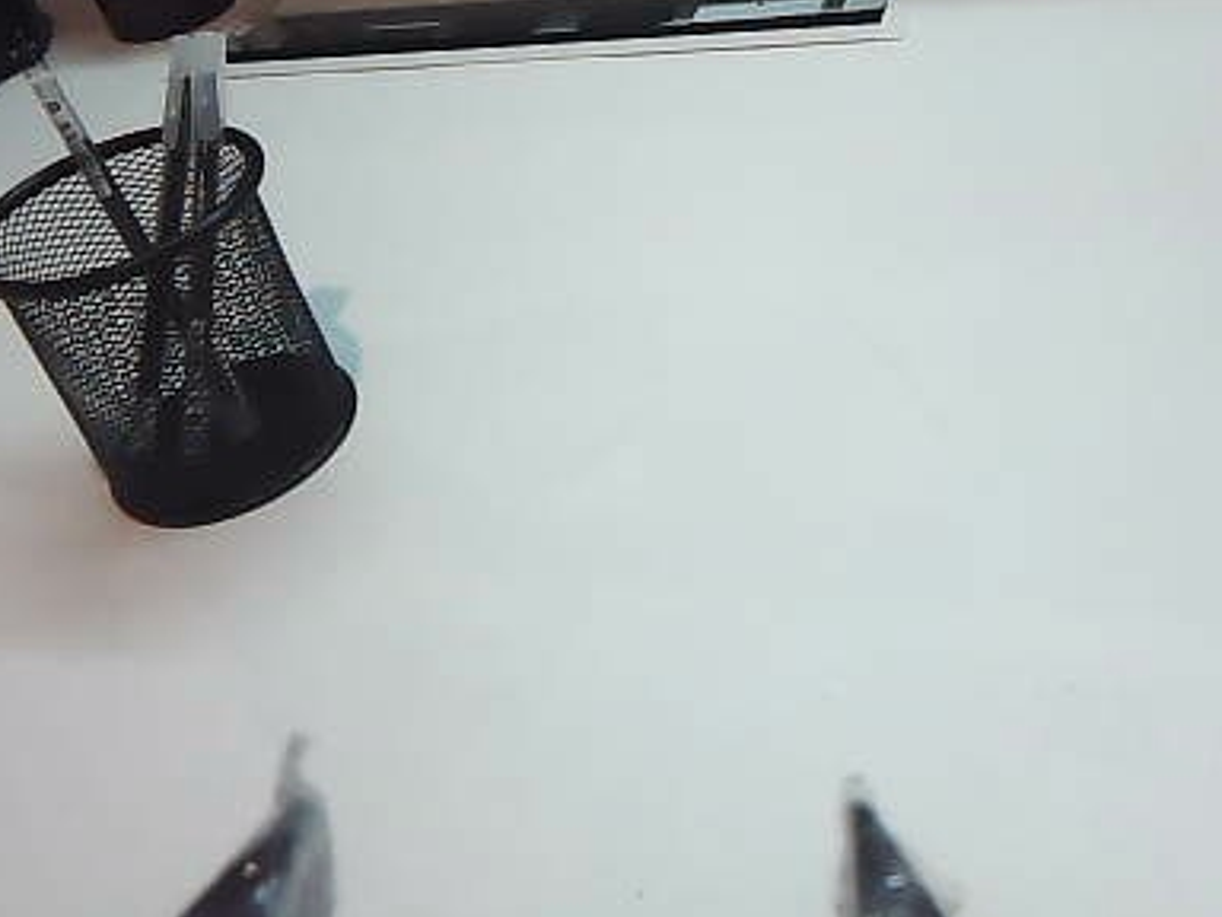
1. Along the viewing direction, how far away is the pen container?
(A) 0.864 m
(B) 0.428 m
B
2. The pen container length?
(A) 0.105 m
(B) 0.321 m
(C) 0.560 m
(D) 0.184 m
A
